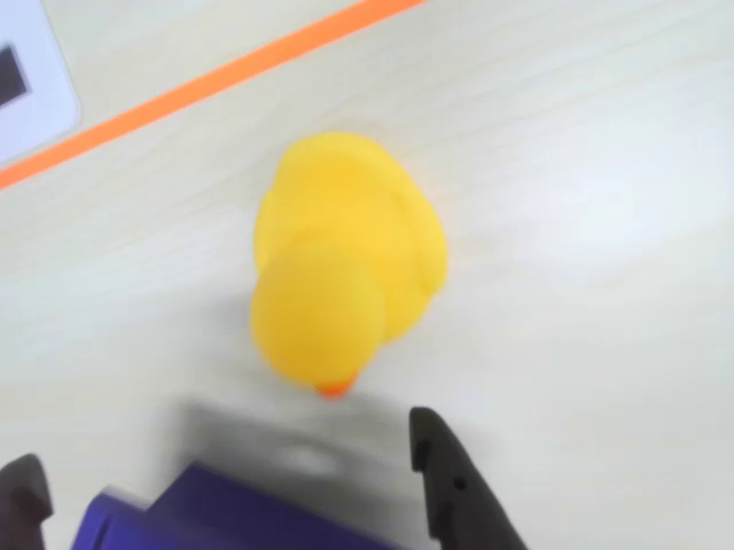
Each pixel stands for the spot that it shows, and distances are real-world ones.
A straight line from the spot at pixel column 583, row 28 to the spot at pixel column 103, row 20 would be 16.8 centimetres long.
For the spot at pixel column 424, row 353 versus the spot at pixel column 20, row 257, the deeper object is the spot at pixel column 20, row 257.
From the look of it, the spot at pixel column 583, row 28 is 11.5 centimetres from the camera.
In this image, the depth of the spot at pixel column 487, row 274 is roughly 13.4 centimetres.
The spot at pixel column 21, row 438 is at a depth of 20.2 centimetres.
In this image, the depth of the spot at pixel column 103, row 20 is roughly 15.2 centimetres.
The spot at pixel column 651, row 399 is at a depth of 12.2 centimetres.
